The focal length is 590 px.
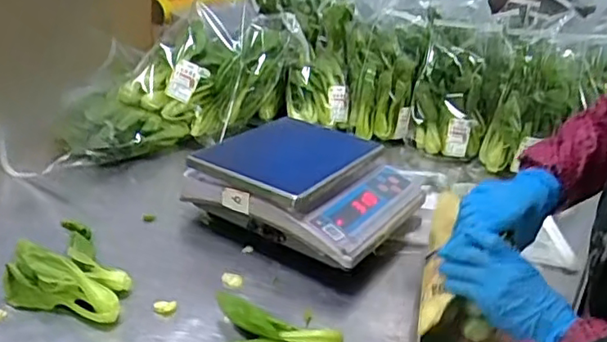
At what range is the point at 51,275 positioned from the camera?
2.330 feet

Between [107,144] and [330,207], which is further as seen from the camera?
[107,144]

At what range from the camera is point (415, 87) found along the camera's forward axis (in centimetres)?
127.0

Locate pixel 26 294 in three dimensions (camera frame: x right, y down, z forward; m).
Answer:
(-0.336, 0.150, 0.713)

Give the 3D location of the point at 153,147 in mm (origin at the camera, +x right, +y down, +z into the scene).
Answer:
(-275, -43, 1078)

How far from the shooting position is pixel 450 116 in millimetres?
1270

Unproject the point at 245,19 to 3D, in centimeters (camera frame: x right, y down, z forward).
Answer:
(-12.0, -31.6, 122.5)

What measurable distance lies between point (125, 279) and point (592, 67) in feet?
4.020

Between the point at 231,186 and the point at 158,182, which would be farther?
the point at 158,182

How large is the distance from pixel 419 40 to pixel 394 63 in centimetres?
9.2

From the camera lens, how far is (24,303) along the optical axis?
2.341 feet

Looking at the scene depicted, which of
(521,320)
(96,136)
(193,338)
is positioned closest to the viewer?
(521,320)

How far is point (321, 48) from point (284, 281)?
2.247 ft

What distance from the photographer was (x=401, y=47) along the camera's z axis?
50.83 inches

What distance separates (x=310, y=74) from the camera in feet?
4.144

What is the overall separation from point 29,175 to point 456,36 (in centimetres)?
93.2

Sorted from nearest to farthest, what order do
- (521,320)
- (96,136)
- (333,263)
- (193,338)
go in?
(521,320) → (193,338) → (333,263) → (96,136)

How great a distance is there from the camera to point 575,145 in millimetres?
819

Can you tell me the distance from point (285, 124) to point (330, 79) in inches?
9.85

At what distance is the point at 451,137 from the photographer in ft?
4.156

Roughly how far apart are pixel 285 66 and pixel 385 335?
0.674 m

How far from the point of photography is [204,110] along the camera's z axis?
112.2 centimetres

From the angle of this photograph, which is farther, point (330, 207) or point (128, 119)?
point (128, 119)
